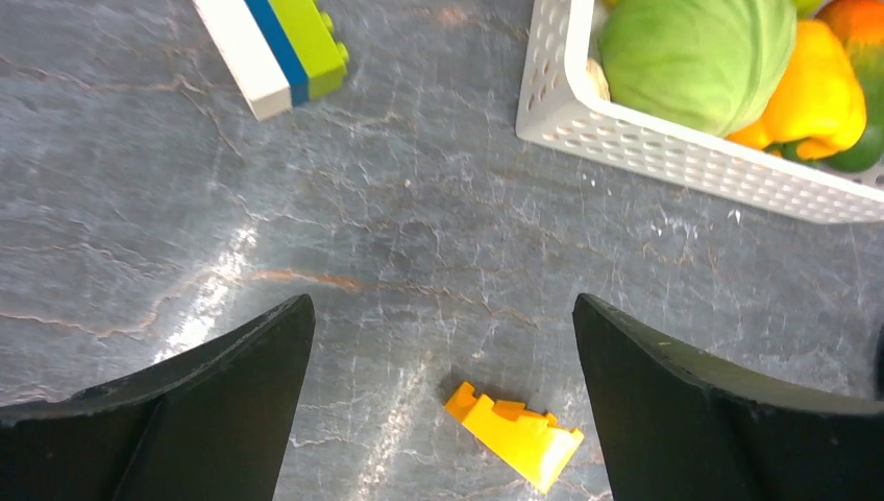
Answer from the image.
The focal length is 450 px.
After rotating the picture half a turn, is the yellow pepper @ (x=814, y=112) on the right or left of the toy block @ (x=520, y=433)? Left
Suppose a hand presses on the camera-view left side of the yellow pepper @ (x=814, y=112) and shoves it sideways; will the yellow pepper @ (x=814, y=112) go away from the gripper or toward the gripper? Away from the gripper
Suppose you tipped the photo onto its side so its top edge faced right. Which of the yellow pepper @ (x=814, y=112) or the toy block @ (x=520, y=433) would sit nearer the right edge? The yellow pepper
